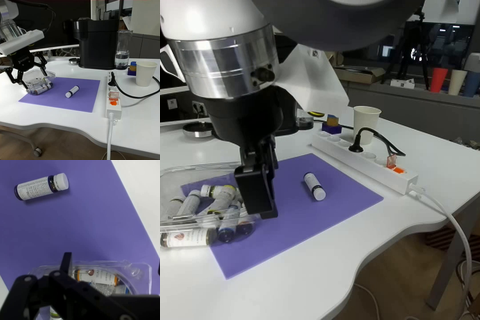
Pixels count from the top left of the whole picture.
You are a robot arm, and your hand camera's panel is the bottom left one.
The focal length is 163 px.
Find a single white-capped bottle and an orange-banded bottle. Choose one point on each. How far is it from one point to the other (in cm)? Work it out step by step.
Single white-capped bottle: at (36, 188), depth ~ 23.3 cm
Orange-banded bottle: at (96, 276), depth ~ 23.1 cm
Offset across the image ~ 15.2 cm
Depth offset = 23.3 - 23.1 = 0.2 cm
Straight-line distance = sqrt(offset across the image**2 + depth offset**2) = sqrt(15.2**2 + 0.2**2) = 15.2 cm
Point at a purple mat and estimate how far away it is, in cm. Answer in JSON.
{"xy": [76, 226], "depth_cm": 25.3}
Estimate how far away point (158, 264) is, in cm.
23.3
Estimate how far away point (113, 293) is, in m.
0.23
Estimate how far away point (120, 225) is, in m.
0.24
